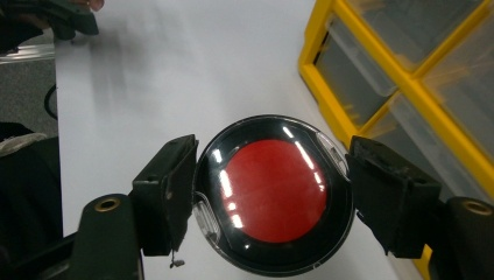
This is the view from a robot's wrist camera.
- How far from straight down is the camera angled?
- 30°
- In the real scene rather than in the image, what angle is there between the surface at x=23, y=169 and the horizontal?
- 28°
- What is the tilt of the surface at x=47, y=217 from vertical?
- 71°
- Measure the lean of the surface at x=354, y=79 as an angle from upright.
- 1°
